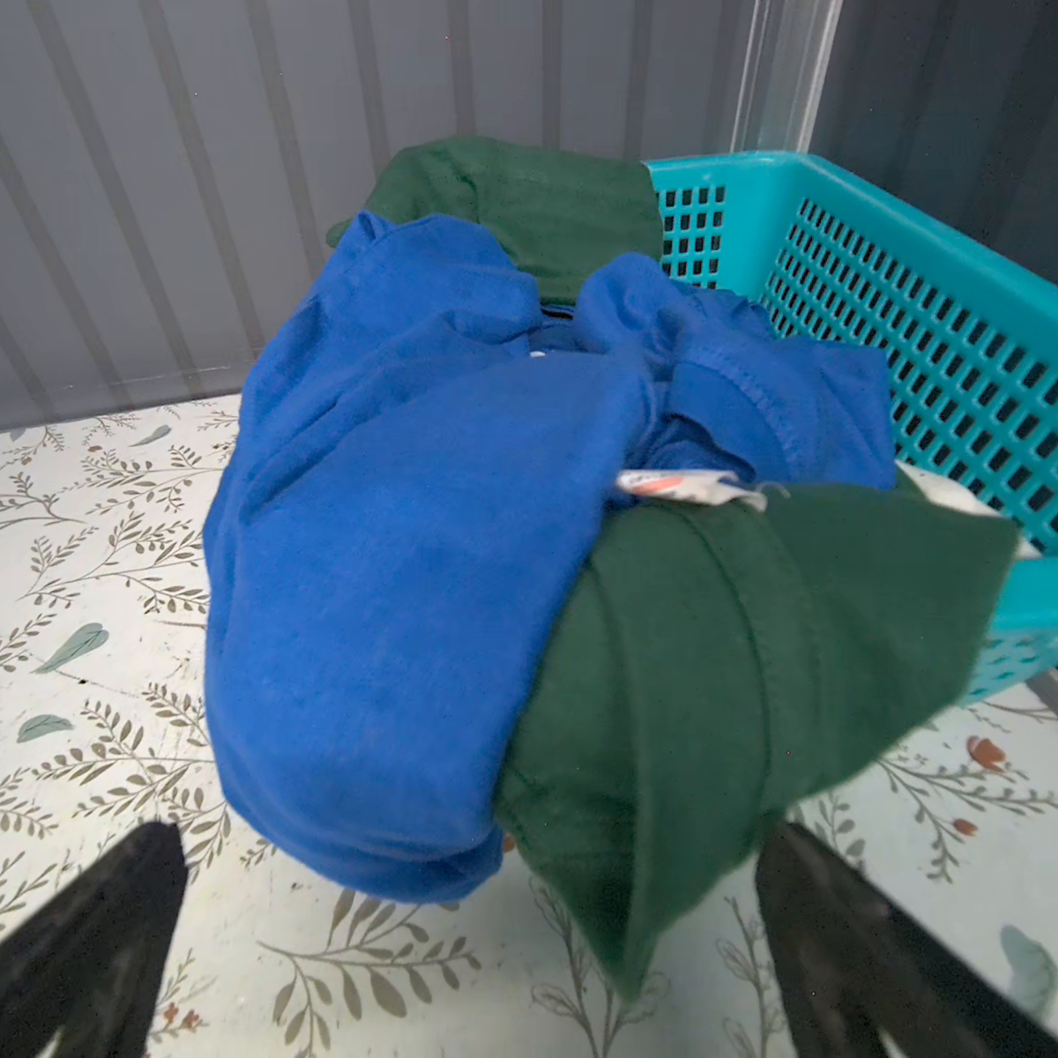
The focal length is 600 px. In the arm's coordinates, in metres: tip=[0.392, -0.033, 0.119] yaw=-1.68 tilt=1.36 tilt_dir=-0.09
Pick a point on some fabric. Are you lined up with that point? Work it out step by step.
Fabric: pixel (758, 644)
Going straight down, the gripper lands at: (494, 1041)
Offset right in the picture ≈ 0.048 m
Offset up in the picture ≈ 0.020 m
Picture right, in the arm's axes = (cos(yaw), sin(yaw)) = (cos(-1.68), sin(-1.68)) = (-0.109, -0.994)
Picture up, in the arm's axes = (-sin(yaw), cos(yaw)) = (0.994, -0.109)
Move = offset right × picture right + offset up × picture up = 0.048 × (-0.109, -0.994) + 0.020 × (0.994, -0.109) = (0.015, -0.050) m
Goal = tip + move = (0.392, -0.033) + (0.015, -0.050) = (0.407, -0.083) m
Distance to move = √(0.015² + (-0.050)²) = 0.052 m
Lined up (within 0.02 m)? 0.052 ≥ 0.02, so no
